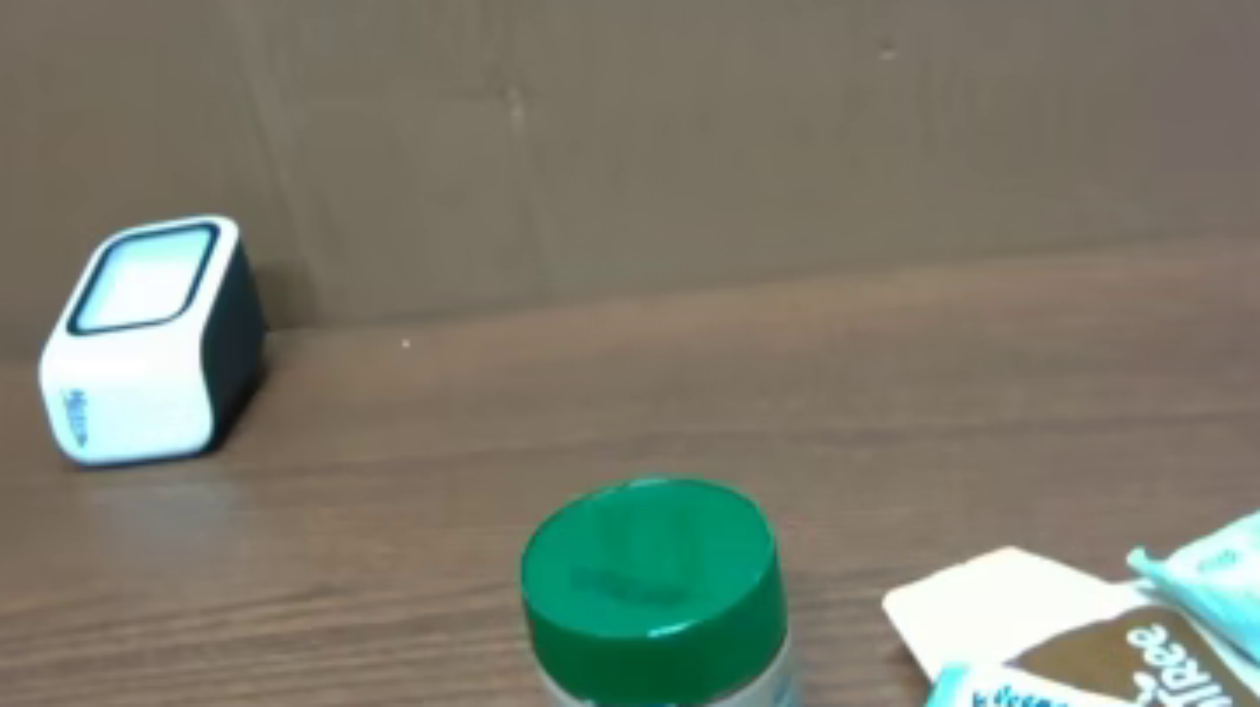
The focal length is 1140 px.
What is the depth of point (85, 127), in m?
0.685
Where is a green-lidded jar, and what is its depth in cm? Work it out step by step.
Pixel: (649, 565)
Endpoints: (554, 696), (788, 653)
Size in pixels = √((788 − 554)² + (696 − 653)²) = 238 px
Real size ≈ 5.8 cm
Distance from the camera = focal length × real size ÷ size in pixels = 1140 × 5.8 ÷ 238 = 27.8 cm
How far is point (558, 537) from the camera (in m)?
0.299
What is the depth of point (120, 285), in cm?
60.3
